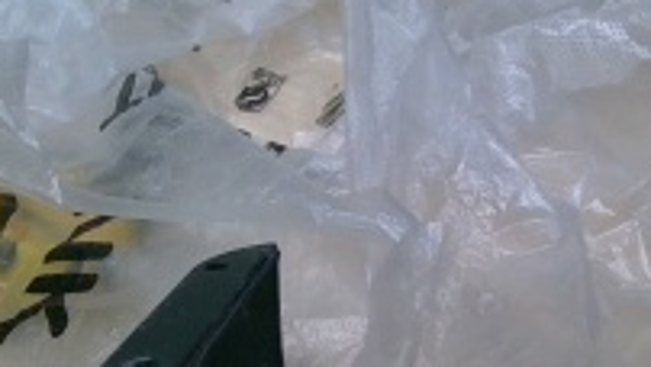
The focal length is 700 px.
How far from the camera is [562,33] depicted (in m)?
0.186

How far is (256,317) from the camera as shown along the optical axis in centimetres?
9.0

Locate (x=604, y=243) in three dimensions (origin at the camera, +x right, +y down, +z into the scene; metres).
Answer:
(0.070, 0.015, 0.167)

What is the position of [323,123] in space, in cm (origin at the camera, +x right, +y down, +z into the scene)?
(0.1, -2.0, 24.8)

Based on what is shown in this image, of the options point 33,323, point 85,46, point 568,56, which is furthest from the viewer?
point 85,46

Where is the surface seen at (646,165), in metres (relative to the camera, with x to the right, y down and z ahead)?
(0.081, -0.005, 0.169)

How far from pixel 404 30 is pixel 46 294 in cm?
12.6

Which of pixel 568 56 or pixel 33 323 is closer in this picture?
pixel 568 56

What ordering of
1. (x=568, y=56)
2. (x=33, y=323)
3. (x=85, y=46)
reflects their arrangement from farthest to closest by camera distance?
(x=85, y=46)
(x=33, y=323)
(x=568, y=56)

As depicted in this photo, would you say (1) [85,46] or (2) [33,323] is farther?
(1) [85,46]

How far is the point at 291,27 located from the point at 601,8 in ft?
0.392

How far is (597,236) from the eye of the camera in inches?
6.63

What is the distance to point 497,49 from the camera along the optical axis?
0.194 m

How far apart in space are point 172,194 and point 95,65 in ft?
0.204

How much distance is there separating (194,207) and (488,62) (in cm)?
9.0

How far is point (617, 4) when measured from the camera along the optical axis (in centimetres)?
18.0

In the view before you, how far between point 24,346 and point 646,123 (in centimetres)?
17.8

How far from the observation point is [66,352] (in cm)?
19.9

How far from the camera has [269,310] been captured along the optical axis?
9.5cm

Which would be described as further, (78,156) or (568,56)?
(78,156)

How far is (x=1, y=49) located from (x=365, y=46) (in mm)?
106

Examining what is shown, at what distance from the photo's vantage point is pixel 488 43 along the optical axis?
0.196 m

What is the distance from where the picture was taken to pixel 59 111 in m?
0.233
